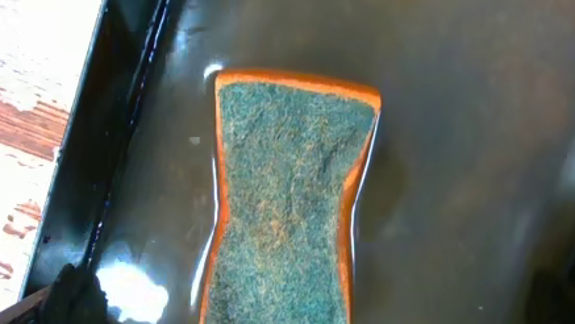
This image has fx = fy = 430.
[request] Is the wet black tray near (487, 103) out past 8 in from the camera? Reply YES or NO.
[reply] NO.
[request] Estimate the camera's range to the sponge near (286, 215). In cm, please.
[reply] About 13.3 cm.
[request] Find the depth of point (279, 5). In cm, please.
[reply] About 15.2 cm.
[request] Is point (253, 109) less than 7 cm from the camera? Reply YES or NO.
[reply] NO.
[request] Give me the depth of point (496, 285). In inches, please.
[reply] About 6.5 in.
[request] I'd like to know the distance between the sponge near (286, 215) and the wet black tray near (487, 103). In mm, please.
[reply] About 87 mm.
